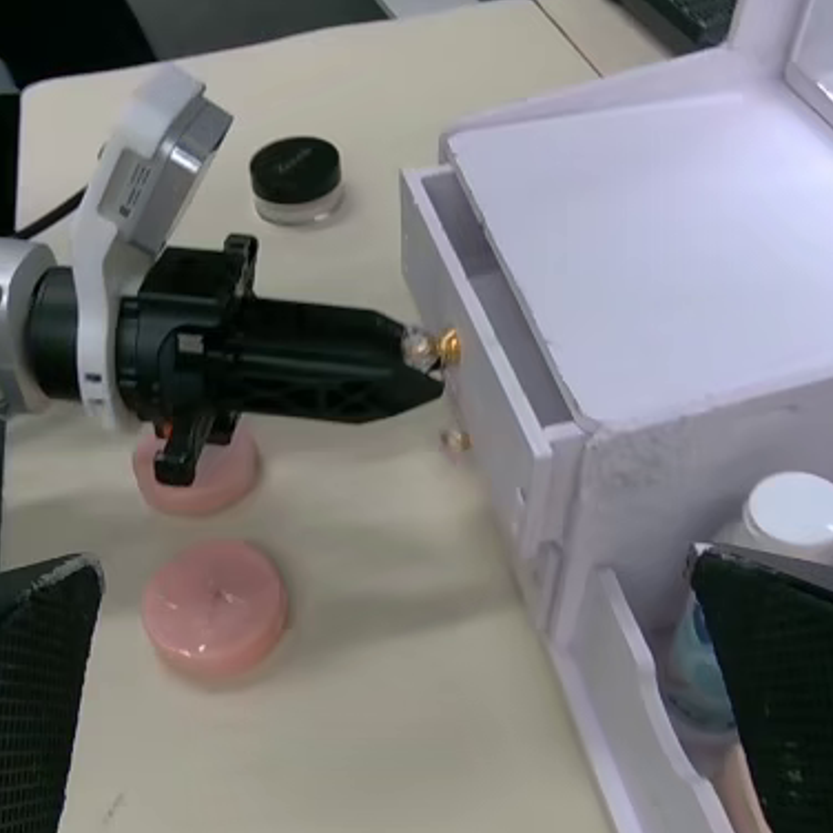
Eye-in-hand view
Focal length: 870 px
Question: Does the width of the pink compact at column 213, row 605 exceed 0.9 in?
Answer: Yes

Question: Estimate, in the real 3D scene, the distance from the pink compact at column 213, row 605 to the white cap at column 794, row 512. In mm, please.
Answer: 198 mm

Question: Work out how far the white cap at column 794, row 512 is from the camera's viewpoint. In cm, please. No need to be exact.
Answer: 20 cm

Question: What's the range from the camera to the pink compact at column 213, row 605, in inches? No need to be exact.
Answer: 13 in

